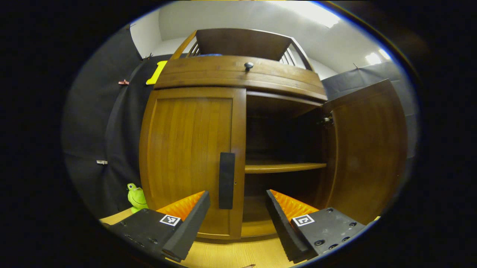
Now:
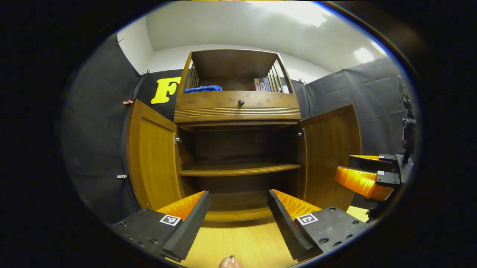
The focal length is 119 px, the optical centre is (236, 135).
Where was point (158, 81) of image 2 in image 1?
[159, 63]
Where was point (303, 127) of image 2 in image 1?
[331, 109]
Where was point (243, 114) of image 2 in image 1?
[250, 80]
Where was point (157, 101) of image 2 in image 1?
[152, 82]
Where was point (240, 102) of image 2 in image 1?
[247, 65]
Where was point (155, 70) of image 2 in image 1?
[159, 54]
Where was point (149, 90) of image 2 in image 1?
[148, 71]
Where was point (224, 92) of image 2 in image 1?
[226, 57]
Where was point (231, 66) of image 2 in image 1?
[239, 47]
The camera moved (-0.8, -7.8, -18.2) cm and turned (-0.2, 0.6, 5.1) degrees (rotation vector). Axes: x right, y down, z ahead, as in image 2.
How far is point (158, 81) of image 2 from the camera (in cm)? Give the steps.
Match in image 1: (159, 63)
Lens distortion: too large to triangulate
Depth by eye ~ 89.6 cm
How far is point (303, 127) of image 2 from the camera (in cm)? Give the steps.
Match in image 1: (331, 109)
Lens distortion: too large to triangulate
Depth by eye ~ 47.2 cm
